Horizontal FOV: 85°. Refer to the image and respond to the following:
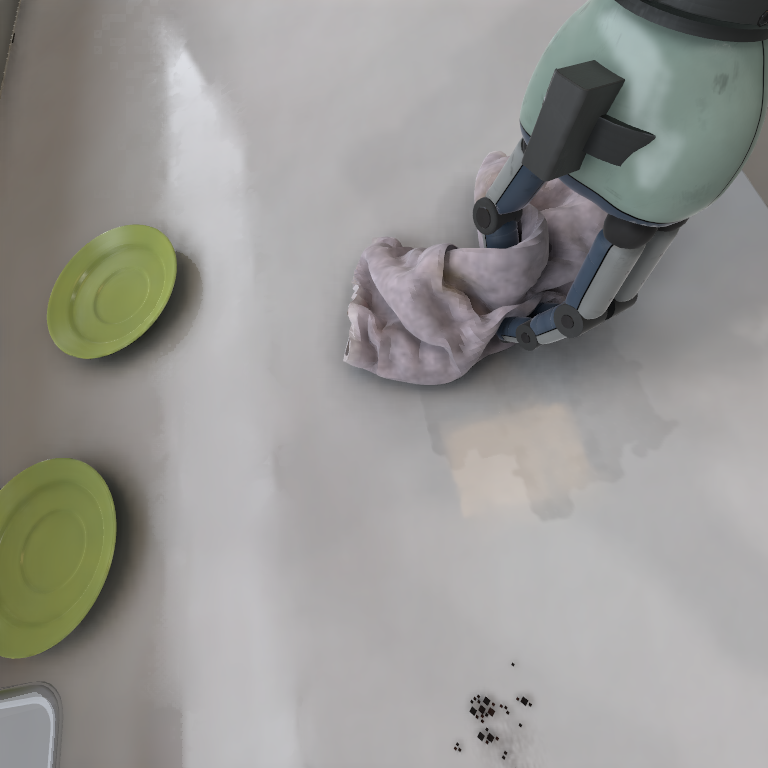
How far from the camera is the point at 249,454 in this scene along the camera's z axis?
297mm

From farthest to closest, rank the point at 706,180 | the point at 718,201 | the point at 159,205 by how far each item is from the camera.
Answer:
1. the point at 159,205
2. the point at 718,201
3. the point at 706,180

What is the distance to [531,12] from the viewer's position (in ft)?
1.207

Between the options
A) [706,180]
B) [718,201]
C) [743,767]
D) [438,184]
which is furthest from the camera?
[438,184]

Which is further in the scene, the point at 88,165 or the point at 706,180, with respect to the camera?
the point at 88,165

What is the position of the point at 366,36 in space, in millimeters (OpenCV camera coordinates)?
(-17, -340, 410)

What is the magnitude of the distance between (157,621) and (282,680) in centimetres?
9.5

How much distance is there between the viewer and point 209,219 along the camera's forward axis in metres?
0.382

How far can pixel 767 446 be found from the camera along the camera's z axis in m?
0.225

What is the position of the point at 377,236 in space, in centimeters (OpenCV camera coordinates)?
(-0.5, -11.6, 33.1)

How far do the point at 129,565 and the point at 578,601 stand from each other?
0.289m

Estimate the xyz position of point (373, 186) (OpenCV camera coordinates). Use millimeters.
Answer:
(-9, -164, 348)

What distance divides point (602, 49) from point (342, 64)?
0.354 m

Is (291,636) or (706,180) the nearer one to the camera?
(706,180)

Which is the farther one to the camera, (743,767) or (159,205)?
(159,205)

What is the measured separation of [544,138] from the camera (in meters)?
0.146

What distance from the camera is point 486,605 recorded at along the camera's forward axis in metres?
0.233

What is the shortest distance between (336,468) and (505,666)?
0.476 ft

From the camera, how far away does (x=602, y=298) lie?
0.188m

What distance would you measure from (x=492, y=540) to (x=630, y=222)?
17.6 cm

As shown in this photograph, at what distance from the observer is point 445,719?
8.69 inches

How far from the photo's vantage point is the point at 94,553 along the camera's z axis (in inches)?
11.53

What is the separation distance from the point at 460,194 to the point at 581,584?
0.908 feet
